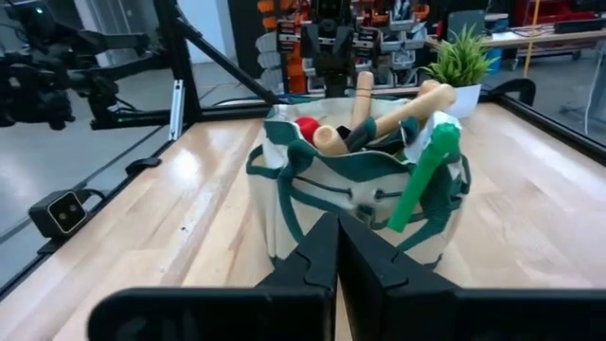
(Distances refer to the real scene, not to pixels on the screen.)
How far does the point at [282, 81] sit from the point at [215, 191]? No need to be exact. 101 inches
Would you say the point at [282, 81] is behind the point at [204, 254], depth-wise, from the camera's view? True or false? True
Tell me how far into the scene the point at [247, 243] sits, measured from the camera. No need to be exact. 14 inches
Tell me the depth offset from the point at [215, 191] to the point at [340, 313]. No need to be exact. -8 inches
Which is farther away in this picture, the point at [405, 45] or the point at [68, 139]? The point at [68, 139]
